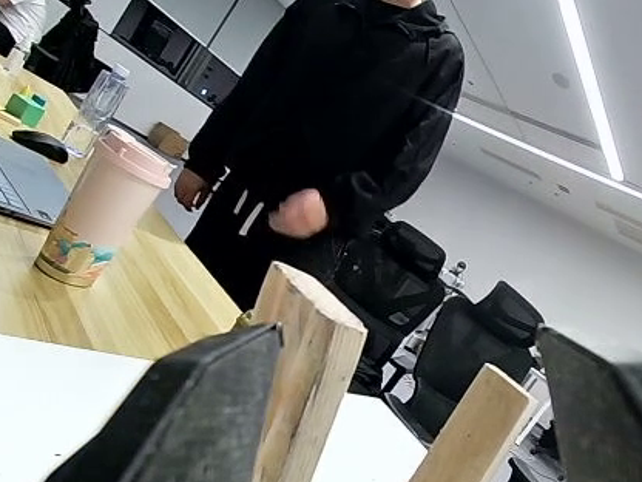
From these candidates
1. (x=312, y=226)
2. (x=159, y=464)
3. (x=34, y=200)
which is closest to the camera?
(x=159, y=464)

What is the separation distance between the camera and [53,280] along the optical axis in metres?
0.620

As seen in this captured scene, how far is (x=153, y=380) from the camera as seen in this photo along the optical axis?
6.9 cm

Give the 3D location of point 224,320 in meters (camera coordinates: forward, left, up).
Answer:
(0.799, 0.157, -0.134)

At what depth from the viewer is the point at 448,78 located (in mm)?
1124

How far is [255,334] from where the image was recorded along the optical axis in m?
0.089

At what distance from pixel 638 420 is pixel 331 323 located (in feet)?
0.273

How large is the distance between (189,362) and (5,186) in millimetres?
824

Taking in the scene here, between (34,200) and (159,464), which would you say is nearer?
(159,464)

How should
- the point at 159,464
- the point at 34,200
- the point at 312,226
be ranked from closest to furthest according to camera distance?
1. the point at 159,464
2. the point at 34,200
3. the point at 312,226

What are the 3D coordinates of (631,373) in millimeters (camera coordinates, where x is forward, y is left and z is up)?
(62, -46, -19)

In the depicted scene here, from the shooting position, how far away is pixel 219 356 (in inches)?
2.98

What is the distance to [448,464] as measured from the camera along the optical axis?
9.44 inches

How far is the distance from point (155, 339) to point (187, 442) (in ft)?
1.946

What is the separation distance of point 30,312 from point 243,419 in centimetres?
53.3

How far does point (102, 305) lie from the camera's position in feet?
2.057

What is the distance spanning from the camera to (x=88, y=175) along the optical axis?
61.9 cm

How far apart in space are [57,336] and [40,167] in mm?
522

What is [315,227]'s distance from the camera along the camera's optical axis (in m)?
1.102

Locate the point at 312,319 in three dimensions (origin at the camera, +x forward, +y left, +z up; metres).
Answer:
(0.131, 0.002, -0.022)

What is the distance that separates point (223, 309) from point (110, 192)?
0.962 feet

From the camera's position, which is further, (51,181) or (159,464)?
(51,181)
